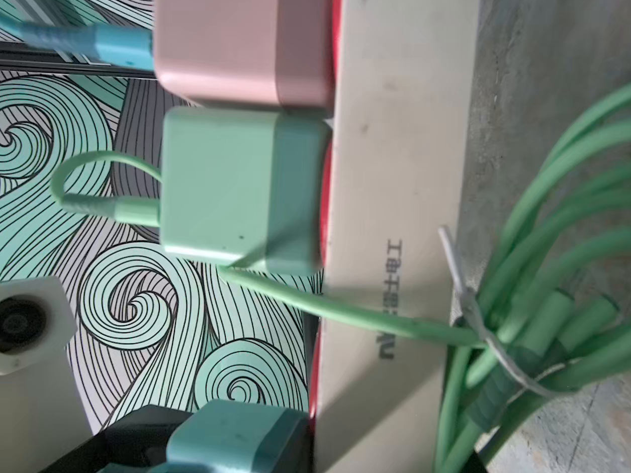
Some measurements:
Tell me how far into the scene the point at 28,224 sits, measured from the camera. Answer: 640 millimeters
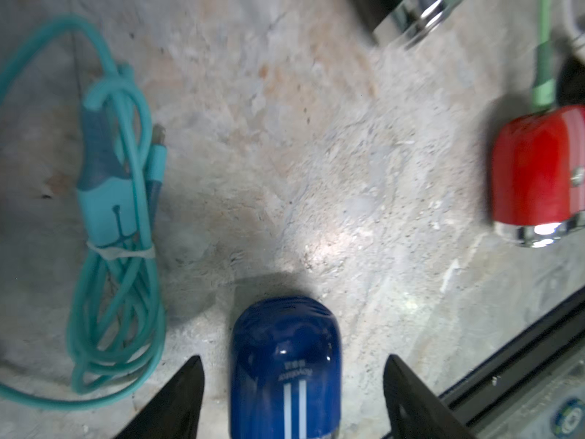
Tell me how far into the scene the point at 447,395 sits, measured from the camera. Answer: 177 millimeters
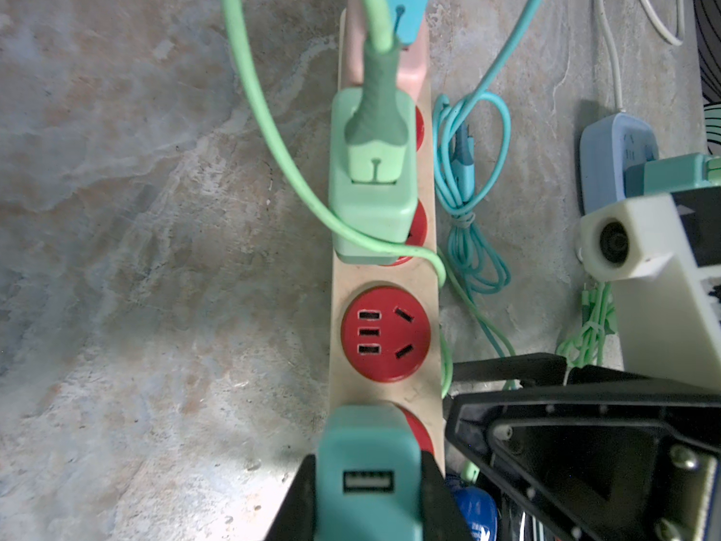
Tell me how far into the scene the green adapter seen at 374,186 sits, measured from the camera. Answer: 102 millimeters
